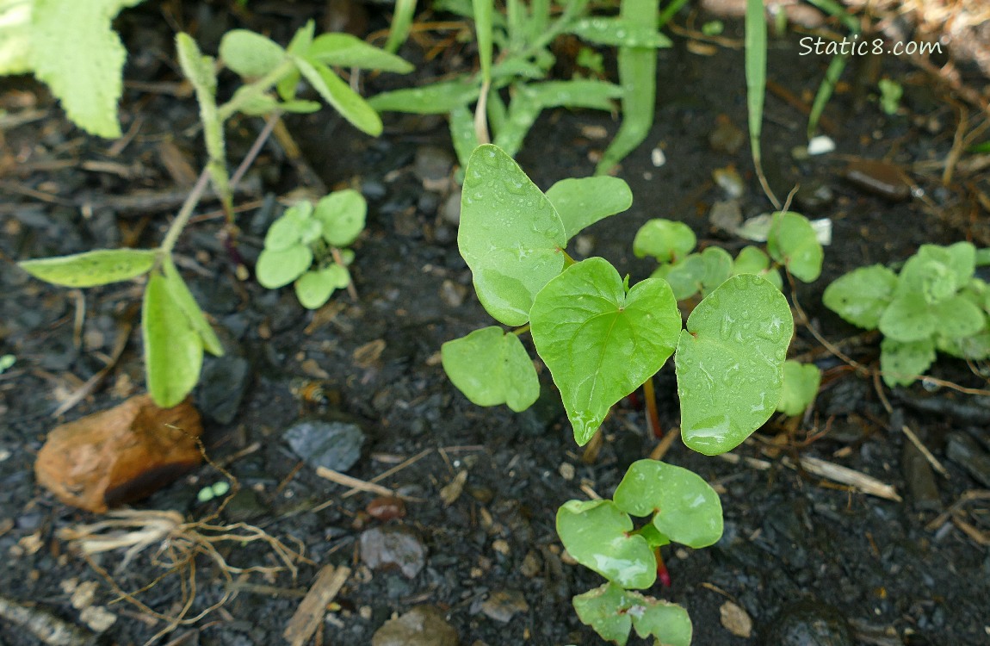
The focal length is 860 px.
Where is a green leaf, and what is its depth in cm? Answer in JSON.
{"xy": [601, 337], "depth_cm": 17.9}
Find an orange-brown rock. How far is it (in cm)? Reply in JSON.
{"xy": [120, 454], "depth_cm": 23.7}
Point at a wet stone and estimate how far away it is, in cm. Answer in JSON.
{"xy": [325, 443], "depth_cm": 24.7}
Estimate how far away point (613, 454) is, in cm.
24.6
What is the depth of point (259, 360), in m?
0.270
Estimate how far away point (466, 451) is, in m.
0.248
